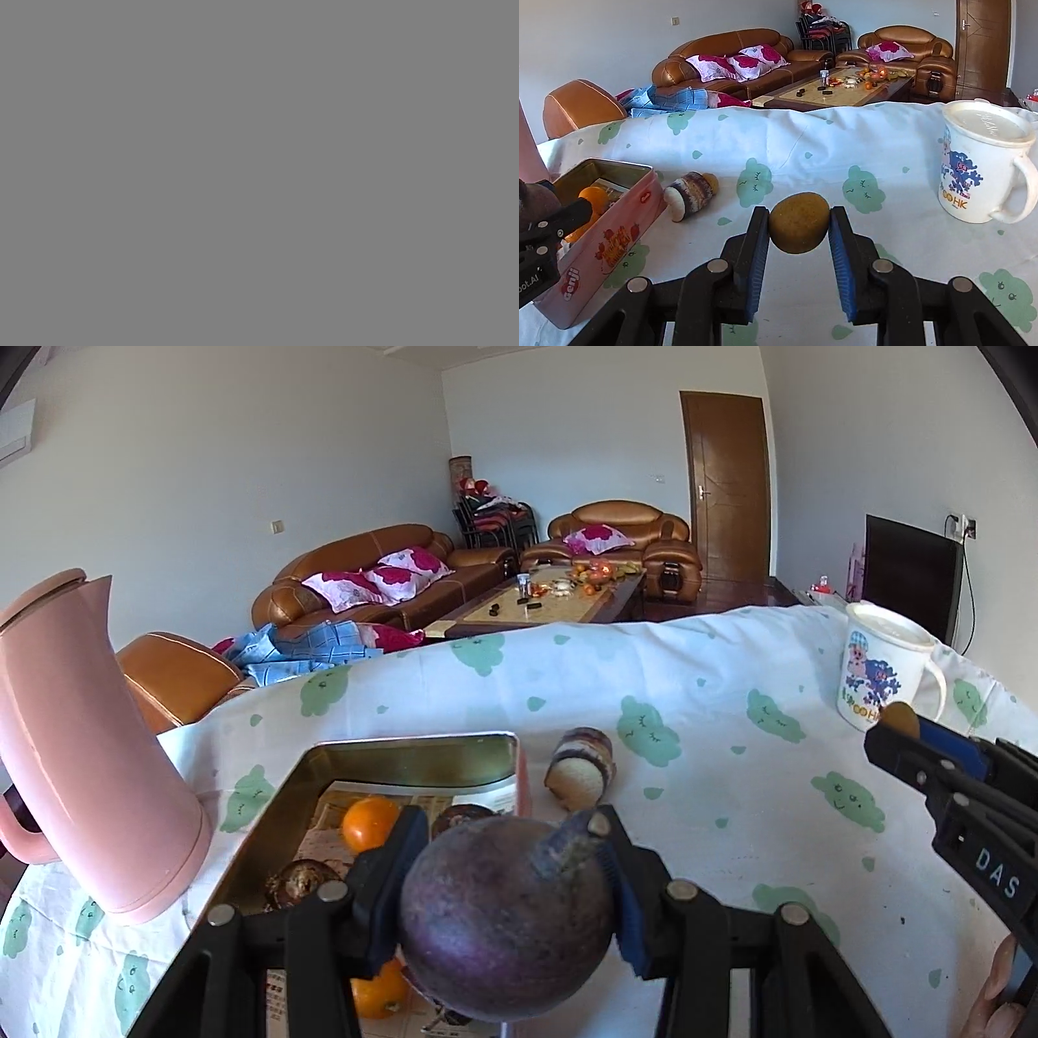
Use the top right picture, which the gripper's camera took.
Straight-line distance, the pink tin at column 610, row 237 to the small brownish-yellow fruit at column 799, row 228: twenty centimetres.
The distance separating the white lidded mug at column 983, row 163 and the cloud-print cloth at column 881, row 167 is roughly thirteen centimetres.
